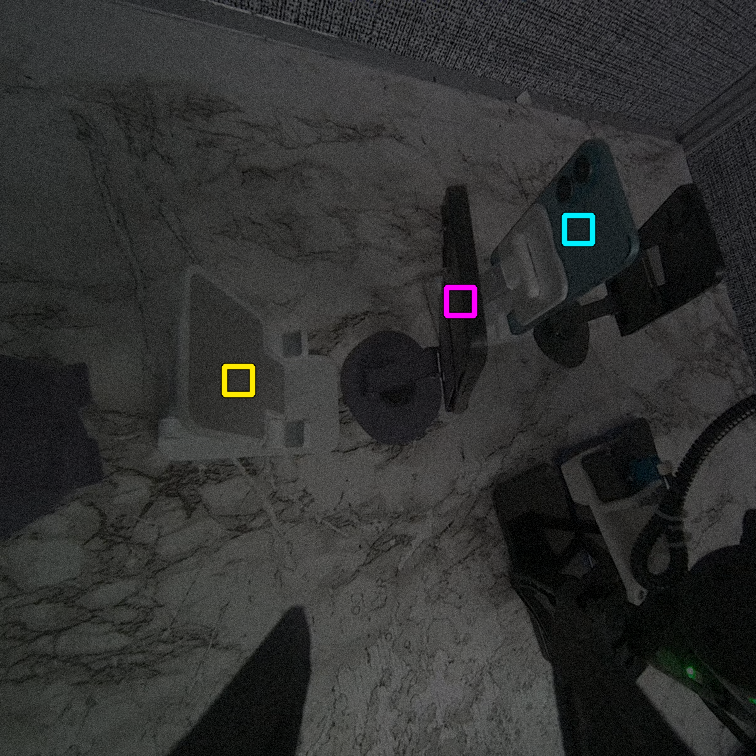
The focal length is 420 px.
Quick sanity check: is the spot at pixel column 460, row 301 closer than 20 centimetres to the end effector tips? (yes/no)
yes
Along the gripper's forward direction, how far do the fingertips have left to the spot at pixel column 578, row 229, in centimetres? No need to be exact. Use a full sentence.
Depth-wise, along the approach, the spot at pixel column 578, row 229 lies in front of the fingers by 21 centimetres.
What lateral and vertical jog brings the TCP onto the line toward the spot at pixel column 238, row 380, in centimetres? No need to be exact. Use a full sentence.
The alignment correction needed for the spot at pixel column 238, row 380 in the gripper's own frame is 9 centimetres to the left and 0 centimetres up.
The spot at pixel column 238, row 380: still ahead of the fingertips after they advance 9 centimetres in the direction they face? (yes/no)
yes
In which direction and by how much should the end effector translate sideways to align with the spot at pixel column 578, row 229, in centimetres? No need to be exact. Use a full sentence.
The lateral shift required before the jaws line up with the spot at pixel column 578, row 229 is 10 centimetres to the right.
